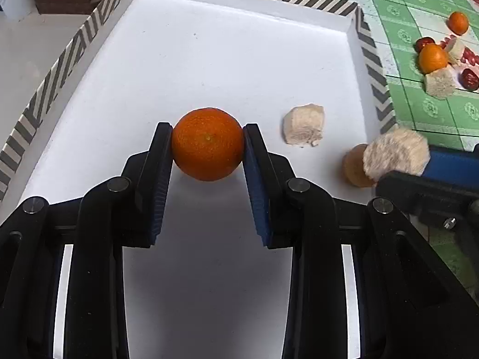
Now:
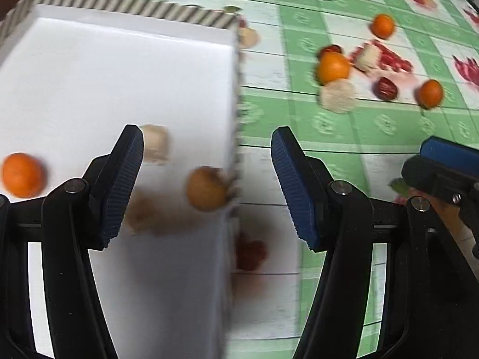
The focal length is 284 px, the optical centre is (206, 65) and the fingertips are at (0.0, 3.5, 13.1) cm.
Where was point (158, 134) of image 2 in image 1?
[320, 114]
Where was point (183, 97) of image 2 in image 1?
[318, 80]
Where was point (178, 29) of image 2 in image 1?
[298, 12]
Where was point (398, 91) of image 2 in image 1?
out of view
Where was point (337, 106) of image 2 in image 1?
[439, 92]
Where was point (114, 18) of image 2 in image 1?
out of view
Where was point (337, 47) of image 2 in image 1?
[431, 39]
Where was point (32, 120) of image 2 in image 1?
[154, 103]
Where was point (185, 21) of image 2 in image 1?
[306, 5]
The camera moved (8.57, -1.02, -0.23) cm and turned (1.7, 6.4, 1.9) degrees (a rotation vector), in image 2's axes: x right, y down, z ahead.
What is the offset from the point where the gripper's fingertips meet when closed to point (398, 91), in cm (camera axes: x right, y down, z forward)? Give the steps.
In image 1: out of view, so can't triangulate
Depth ≈ 23.7 cm
Right of the camera ≈ 19.3 cm
Down from the camera ≈ 2.6 cm
From the fingertips = (right, down, depth) - fingertips = (19.3, 2.6, 23.7) - (0.0, 3.5, 13.1) = (19.3, -0.9, 10.6) cm
Is that point where the fingertips would close? no
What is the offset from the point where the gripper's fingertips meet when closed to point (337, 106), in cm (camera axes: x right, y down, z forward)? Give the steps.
In image 1: (439, 92)
Lens distortion: too large to triangulate
Depth ≈ 22.7 cm
Right of the camera ≈ 11.4 cm
Down from the camera ≈ 3.5 cm
From the fingertips = (right, down, depth) - fingertips = (11.4, 3.5, 22.7) - (0.0, 3.5, 13.1) = (11.4, 0.0, 9.6) cm
Is that point where the fingertips would close? no
